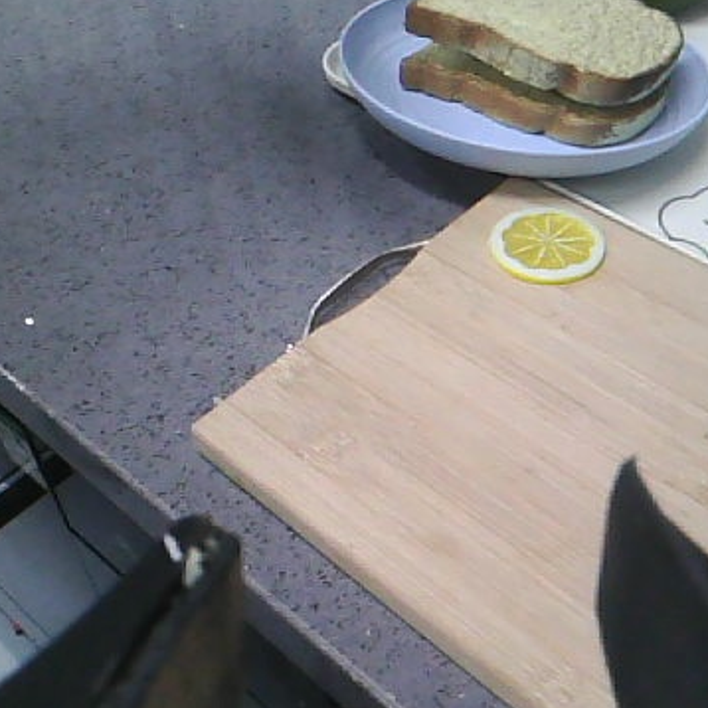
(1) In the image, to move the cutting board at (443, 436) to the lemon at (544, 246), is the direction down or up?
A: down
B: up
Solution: B
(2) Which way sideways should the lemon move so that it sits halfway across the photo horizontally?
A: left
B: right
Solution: A
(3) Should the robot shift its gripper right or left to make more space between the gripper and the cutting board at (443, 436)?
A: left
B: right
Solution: A
